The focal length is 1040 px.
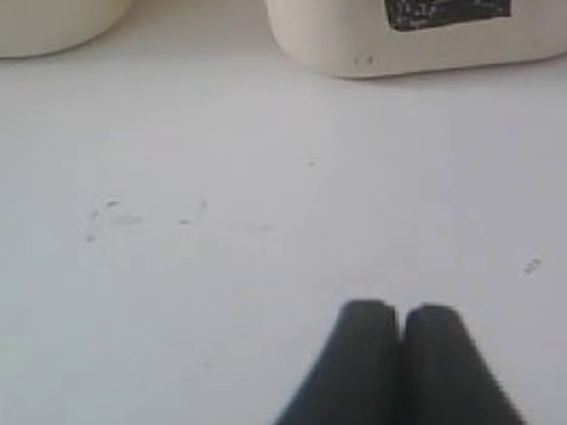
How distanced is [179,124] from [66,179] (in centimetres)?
5.3

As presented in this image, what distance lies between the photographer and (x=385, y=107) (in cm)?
45.0

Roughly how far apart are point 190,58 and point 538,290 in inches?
8.85

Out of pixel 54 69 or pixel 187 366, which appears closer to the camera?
pixel 187 366

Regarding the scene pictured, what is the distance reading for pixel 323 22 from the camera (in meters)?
0.444

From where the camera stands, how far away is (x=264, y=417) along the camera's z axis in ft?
1.109

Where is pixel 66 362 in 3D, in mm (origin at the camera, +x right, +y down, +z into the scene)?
(-72, 49, 371)

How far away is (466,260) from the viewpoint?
1.218ft

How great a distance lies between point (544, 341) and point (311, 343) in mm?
77

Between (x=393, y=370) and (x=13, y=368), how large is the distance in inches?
11.59

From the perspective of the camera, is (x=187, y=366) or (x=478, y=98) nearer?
(x=187, y=366)

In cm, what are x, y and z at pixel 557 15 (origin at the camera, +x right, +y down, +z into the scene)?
(11.7, -8.3, 43.3)

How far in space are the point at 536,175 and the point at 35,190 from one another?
205 mm

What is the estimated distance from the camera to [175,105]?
1.571ft

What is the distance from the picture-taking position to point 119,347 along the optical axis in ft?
1.221

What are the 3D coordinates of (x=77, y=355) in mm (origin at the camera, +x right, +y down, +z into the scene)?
(-68, 47, 372)

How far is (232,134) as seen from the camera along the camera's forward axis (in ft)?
1.487

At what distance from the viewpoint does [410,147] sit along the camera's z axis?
1.396 ft

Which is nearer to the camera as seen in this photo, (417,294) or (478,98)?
(417,294)

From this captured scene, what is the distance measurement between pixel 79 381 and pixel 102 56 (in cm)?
20.6

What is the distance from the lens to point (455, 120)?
435 mm
